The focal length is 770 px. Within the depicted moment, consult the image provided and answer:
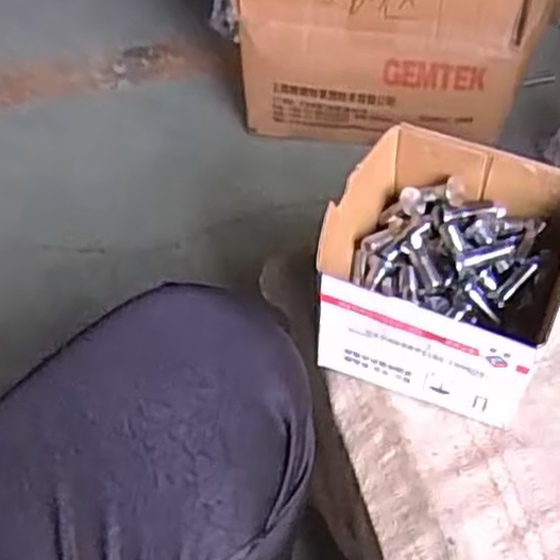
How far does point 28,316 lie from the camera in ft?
3.172

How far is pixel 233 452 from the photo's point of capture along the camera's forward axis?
36.8cm

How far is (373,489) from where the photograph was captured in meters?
0.448

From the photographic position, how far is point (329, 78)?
43.10 inches

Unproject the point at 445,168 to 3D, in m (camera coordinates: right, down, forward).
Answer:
(0.111, -0.070, 0.526)

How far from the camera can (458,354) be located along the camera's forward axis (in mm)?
429

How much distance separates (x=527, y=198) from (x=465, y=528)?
224mm

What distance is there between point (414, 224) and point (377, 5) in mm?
572

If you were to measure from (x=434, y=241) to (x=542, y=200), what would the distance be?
0.077 m

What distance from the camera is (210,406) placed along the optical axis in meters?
0.371

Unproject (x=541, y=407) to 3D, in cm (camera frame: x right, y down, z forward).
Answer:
(16.6, 8.0, 47.1)

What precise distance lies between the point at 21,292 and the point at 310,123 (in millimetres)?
451

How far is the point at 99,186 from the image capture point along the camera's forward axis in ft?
3.973

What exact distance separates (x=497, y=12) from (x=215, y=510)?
823 mm

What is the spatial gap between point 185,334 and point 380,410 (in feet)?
0.493

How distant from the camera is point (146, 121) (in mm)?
1253

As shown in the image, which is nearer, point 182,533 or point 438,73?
point 182,533

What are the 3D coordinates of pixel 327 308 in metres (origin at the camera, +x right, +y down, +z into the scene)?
(0.028, 0.018, 0.453)

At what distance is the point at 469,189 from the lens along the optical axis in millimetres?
528
